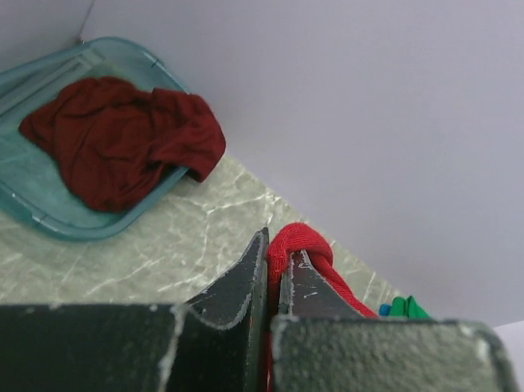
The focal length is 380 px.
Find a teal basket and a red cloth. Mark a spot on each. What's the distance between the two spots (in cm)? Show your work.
Teal basket: at (29, 190), depth ≈ 52.2 cm
Red cloth: at (115, 137), depth ≈ 61.3 cm
Difference in the image plane ≈ 11.7 cm
Depth difference = 61.3 − 52.2 = 9.1 cm
Straight-line distance = √(difference in the image plane² + depth difference²) = √(11.7² + 9.1²) = 14.8 cm
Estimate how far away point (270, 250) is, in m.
0.121
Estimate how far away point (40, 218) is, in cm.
44.1
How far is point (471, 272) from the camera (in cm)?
89.8
